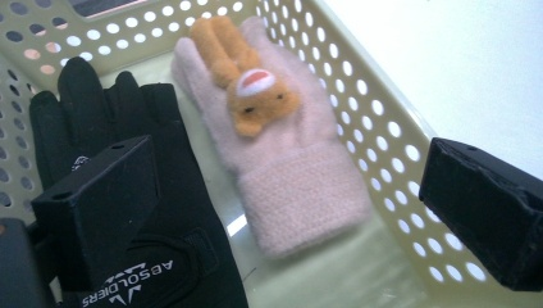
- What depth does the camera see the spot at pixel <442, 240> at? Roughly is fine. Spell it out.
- One hundred forty-three millimetres
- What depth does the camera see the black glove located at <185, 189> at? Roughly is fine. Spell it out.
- One hundred sixty-three millimetres
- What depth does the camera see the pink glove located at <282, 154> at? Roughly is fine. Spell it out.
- One hundred sixty-six millimetres
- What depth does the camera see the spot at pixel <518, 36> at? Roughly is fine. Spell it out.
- Two hundred seventy-three millimetres
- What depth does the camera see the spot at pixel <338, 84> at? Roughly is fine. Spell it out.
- One hundred seventy-nine millimetres
